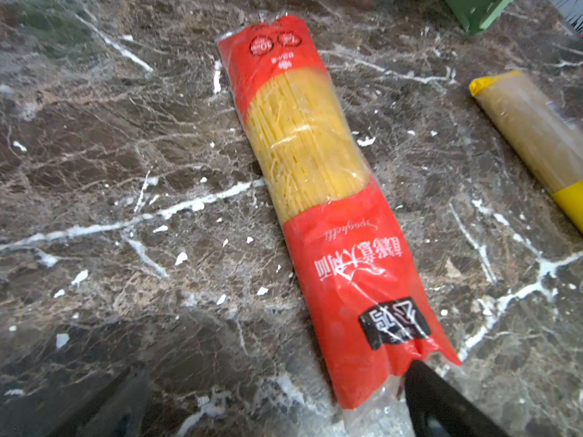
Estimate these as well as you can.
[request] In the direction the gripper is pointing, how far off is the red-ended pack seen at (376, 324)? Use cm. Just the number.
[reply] 4.2
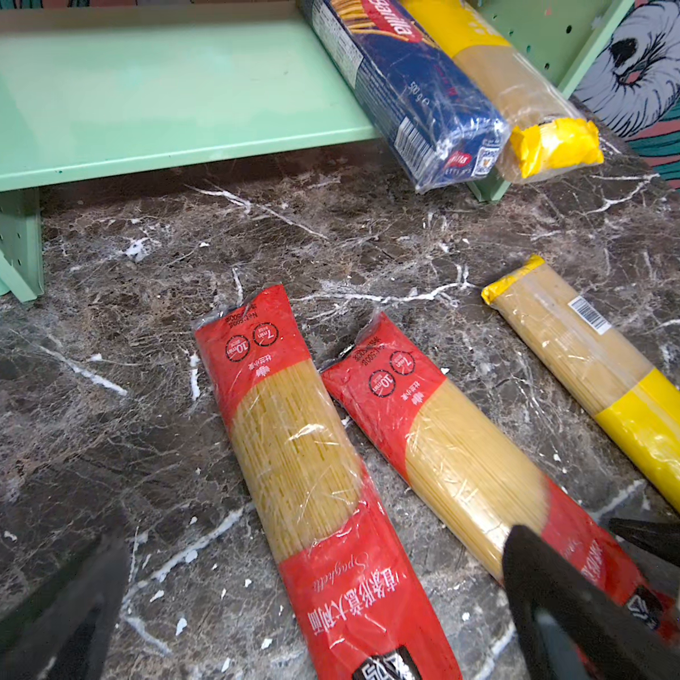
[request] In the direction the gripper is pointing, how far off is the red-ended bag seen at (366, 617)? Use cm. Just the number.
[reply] 6.7
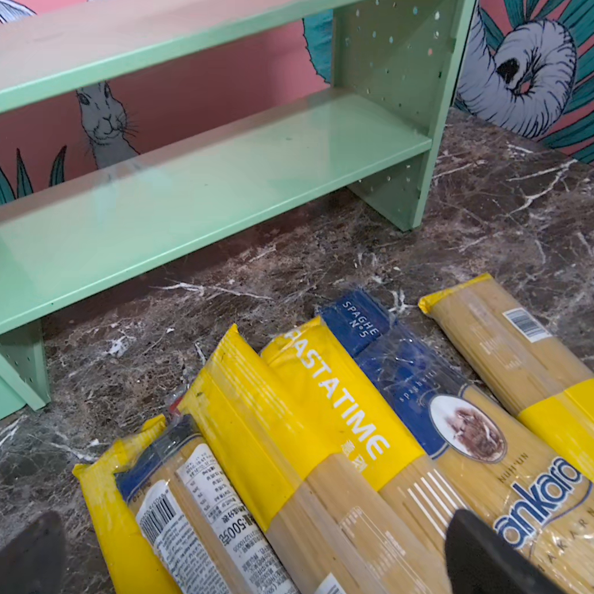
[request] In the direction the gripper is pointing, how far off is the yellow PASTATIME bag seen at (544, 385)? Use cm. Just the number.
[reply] 20.8
